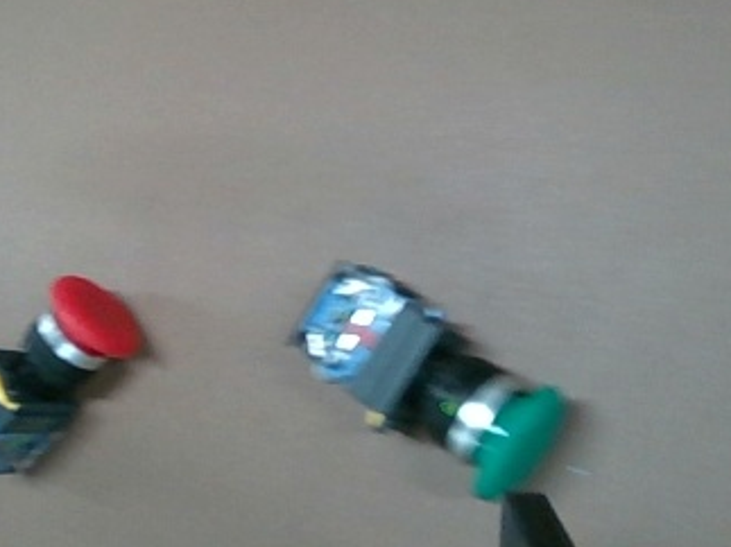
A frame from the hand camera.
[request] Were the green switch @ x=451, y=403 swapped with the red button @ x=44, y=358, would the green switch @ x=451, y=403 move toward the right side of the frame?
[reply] No
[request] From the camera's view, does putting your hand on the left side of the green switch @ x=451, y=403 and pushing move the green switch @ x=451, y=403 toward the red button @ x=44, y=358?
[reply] No
